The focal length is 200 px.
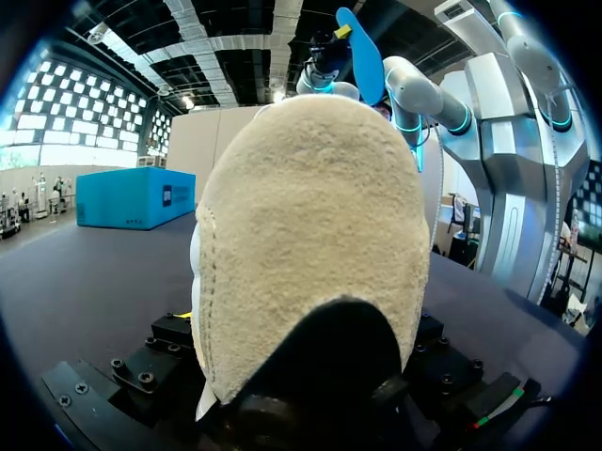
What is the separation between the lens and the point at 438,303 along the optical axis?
6.80 inches

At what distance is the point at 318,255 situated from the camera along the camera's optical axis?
45 mm

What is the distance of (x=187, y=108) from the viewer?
181.12 inches

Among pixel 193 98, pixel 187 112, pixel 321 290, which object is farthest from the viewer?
pixel 187 112

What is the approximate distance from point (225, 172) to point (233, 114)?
260.6 cm

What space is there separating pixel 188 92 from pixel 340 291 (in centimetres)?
661.3

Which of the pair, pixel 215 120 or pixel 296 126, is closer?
pixel 296 126

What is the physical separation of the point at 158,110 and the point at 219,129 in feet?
14.958

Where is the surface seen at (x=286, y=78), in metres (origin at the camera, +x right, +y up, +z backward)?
(-0.340, 4.066, -4.182)

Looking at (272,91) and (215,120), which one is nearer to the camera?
(215,120)

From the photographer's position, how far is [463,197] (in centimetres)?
206.5

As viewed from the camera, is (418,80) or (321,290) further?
(418,80)

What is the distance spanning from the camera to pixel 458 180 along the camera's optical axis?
2.194 m

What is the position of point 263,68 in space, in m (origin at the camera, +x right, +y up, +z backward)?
(-0.922, 4.245, -3.862)

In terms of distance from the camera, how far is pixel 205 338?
4.3 centimetres

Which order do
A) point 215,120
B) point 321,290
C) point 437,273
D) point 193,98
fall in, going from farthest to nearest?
point 193,98
point 215,120
point 437,273
point 321,290

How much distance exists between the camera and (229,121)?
2099 mm

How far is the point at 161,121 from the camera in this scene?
4.379 m

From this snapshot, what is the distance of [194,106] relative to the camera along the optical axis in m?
4.648

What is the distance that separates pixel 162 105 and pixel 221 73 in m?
2.523

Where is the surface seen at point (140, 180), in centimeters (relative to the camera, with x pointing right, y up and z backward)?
(-34.2, 10.7, -31.9)

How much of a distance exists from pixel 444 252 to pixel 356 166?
10.067 feet

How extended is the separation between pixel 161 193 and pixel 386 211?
0.510 metres
